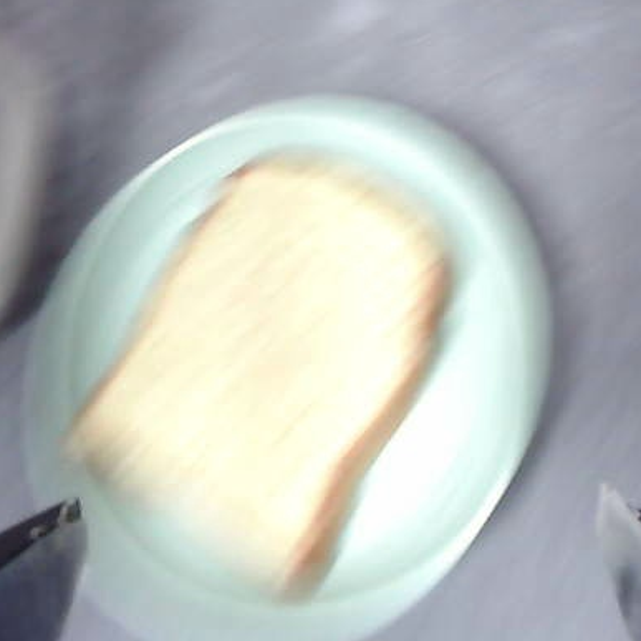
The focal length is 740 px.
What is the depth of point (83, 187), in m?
0.35
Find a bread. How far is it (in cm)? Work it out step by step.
Position in the image: (265, 376)
Edge pixels: (184, 522), (381, 188)
Size in the image = sqrt((381 - 184)**2 + (522 - 188)**2) = 388 px
Real size ~ 14.8 cm
Depth = focal length * real size / size in the image = 740 * 14.8 / 388 = 28.2 cm
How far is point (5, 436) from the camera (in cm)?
34.1
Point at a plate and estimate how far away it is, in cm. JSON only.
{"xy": [428, 494], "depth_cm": 25.5}
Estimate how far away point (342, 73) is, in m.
0.30
